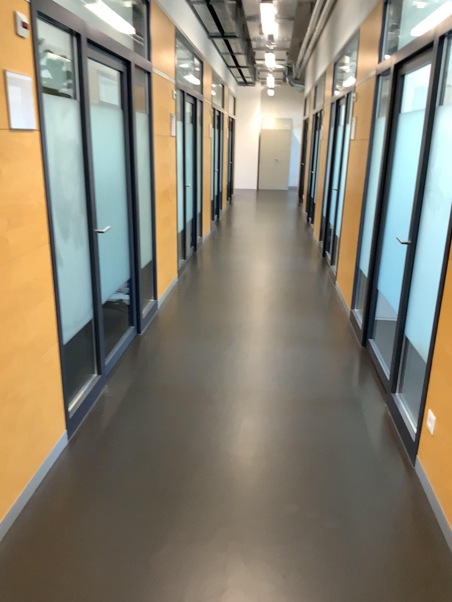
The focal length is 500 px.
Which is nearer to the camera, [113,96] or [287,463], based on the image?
[287,463]

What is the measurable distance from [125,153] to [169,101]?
1526 mm

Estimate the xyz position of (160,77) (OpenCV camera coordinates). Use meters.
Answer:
(-0.60, -1.99, 4.59)

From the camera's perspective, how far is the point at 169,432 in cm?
275

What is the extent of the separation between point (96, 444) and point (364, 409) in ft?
5.19

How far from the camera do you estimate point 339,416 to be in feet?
9.69

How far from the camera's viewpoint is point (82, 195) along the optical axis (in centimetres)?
279

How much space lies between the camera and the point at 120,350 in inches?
147

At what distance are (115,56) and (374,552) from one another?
3.21 m

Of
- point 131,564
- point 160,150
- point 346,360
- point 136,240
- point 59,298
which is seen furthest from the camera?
point 160,150

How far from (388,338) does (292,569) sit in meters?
2.20

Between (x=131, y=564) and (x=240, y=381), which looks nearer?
(x=131, y=564)

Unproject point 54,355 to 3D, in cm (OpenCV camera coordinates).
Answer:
(-84, 30, 245)

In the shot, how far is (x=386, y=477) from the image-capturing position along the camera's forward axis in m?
2.43

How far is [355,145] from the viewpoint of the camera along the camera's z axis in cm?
437

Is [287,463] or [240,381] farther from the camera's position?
[240,381]

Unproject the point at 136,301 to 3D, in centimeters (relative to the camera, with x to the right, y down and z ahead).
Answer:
(-72, 5, 406)

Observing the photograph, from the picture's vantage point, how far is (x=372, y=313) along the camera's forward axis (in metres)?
3.80

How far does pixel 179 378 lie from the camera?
337 centimetres

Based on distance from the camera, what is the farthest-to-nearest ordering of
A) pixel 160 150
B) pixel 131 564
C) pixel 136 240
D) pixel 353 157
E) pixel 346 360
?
pixel 160 150
pixel 353 157
pixel 136 240
pixel 346 360
pixel 131 564

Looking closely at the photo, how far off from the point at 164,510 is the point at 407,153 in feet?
7.35

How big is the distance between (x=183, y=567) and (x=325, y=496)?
0.74 m

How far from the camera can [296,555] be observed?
1958 millimetres
